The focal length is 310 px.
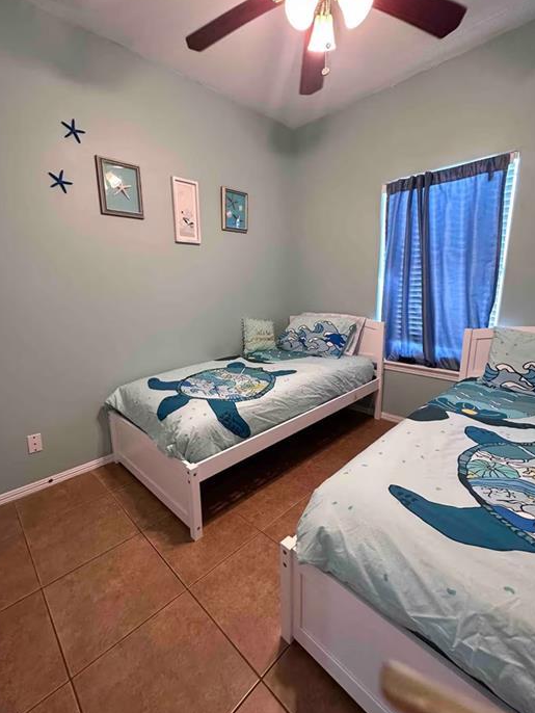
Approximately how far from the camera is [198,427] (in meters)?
1.55

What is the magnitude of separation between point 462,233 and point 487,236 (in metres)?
0.16

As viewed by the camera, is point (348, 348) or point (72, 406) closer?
point (72, 406)

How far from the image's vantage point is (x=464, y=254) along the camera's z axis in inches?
91.4

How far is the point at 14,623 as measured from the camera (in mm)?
1189

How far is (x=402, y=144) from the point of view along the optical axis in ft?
8.18

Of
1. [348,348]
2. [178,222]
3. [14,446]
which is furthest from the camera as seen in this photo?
[348,348]

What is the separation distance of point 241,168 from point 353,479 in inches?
108

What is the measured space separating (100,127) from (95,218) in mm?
567

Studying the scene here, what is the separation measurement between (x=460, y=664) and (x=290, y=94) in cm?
335

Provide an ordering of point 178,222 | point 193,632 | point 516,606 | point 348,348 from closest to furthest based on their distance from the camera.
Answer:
1. point 516,606
2. point 193,632
3. point 178,222
4. point 348,348

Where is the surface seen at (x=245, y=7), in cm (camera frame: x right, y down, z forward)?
(-9, -142, 124)

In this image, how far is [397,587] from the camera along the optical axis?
31.1 inches

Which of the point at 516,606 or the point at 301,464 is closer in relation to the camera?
the point at 516,606

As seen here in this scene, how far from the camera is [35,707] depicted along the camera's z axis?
957 millimetres

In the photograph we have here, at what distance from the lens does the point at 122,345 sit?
220cm

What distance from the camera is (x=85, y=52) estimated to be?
1.82m

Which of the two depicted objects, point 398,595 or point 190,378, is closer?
point 398,595

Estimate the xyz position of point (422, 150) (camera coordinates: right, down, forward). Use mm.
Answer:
(1177, -1579, 2410)

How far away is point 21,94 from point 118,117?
53 cm

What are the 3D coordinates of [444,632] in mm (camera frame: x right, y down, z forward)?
(386, 607, 714)

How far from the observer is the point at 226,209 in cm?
269

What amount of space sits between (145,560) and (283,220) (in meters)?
3.05
